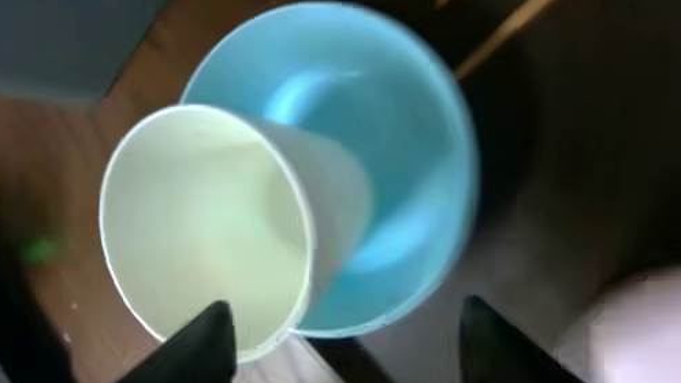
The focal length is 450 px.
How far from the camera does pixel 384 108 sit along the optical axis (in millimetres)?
182

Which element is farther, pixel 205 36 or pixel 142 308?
pixel 205 36

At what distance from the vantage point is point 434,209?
177 mm

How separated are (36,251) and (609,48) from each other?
12.99 inches

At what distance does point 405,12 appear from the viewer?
186 millimetres

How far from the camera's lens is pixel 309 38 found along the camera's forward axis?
15.9 centimetres

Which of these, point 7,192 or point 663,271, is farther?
point 7,192

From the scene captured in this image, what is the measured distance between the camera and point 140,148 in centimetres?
13.3

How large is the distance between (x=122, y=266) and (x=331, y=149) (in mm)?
83

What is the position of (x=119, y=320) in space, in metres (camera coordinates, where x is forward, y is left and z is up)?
(0.261, 0.129, -0.076)

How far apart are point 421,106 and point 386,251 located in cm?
6.1

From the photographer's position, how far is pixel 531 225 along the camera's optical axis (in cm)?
17.6

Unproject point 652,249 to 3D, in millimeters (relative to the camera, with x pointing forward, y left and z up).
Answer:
(162, -114, -21)

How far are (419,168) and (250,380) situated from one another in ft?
0.464

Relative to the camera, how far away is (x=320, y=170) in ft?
0.452

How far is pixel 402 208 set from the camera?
0.185 m

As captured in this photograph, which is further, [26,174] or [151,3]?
[26,174]

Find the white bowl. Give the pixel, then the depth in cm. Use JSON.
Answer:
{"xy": [198, 225], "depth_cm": 15.7}

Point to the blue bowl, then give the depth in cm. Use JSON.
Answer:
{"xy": [383, 111], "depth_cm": 18.3}
